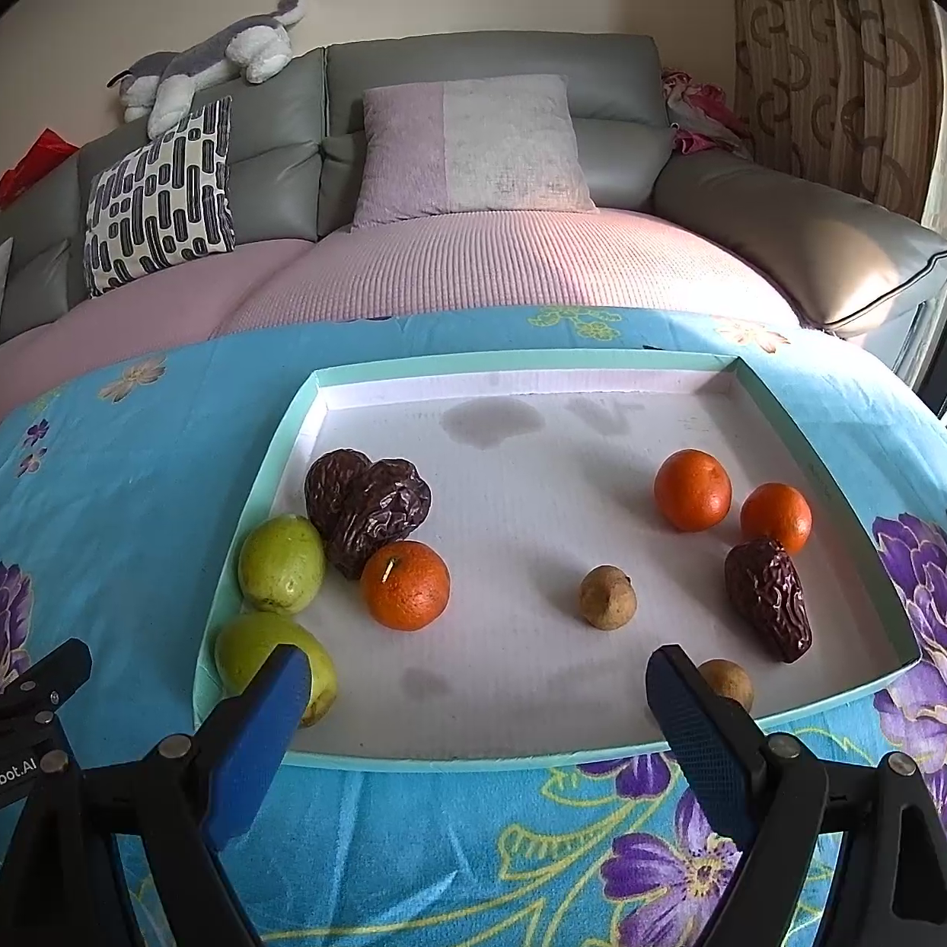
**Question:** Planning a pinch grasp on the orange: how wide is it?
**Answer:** About 3.5 cm

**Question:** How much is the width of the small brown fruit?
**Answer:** About 2.3 cm

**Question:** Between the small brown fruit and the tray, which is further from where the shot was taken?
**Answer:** The tray

